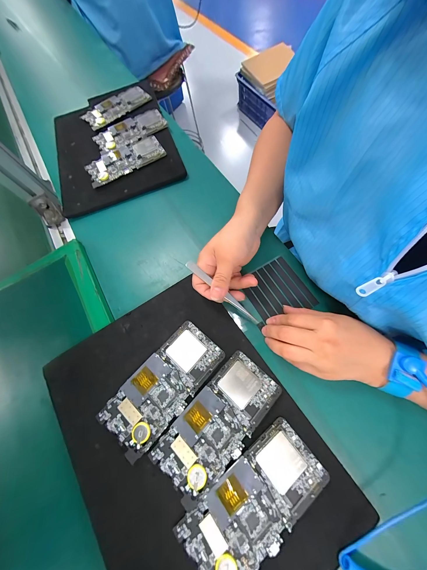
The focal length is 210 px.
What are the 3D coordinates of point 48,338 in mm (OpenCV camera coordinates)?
(-642, 207, 827)

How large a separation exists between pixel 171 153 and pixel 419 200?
41.1 cm

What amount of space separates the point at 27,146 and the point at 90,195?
26.5 cm

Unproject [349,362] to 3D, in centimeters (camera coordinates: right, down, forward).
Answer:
(14.7, 8.3, 23.0)

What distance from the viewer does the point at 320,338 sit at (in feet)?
0.763

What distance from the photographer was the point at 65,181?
429mm

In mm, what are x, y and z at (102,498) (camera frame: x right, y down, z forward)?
(-114, 220, 220)

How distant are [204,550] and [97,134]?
674 millimetres

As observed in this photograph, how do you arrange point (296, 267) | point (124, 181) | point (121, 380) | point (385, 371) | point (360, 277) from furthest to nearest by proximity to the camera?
point (124, 181)
point (296, 267)
point (121, 380)
point (385, 371)
point (360, 277)

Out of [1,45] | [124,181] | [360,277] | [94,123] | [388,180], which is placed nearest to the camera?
[388,180]

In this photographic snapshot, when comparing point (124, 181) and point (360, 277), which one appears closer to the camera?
point (360, 277)

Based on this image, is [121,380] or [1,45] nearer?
[121,380]

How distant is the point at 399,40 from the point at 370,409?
0.354 meters

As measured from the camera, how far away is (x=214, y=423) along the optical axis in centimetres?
25.0

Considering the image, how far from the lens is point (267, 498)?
22.2cm

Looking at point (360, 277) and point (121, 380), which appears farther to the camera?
point (121, 380)

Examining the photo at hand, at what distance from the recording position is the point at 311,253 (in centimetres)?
26.5

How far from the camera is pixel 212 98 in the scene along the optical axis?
1.309 meters

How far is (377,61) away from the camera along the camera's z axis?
0.160 metres

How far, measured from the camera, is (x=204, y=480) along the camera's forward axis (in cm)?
22.5

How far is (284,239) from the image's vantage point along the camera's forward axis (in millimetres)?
397

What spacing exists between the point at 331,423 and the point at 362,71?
14.34 inches

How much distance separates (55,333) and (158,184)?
0.776 meters
